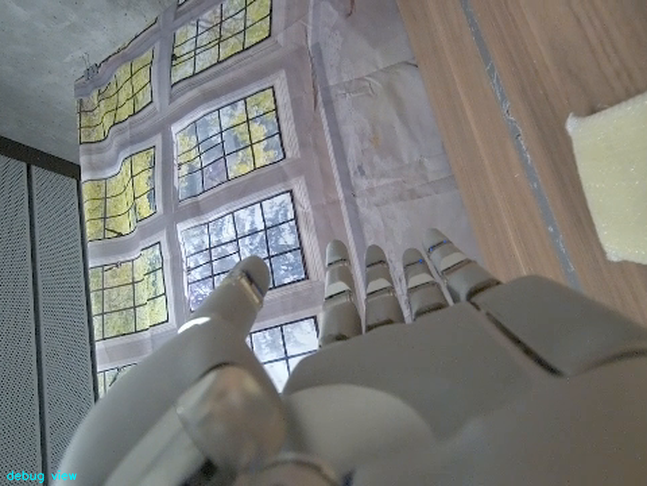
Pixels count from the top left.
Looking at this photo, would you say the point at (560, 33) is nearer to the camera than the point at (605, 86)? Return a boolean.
false
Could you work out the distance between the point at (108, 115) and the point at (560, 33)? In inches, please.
40.2 in or so.
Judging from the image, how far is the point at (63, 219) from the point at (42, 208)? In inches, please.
About 2.9 in.
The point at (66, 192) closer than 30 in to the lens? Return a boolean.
false
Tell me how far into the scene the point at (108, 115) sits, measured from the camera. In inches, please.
33.9 in from the camera.
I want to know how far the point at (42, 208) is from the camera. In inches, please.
51.9 in, roughly.
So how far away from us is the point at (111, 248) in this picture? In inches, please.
Around 30.3 in.
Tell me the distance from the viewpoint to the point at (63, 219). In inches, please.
It's about 53.5 in away.
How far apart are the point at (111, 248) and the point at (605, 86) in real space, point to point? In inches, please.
36.2 in
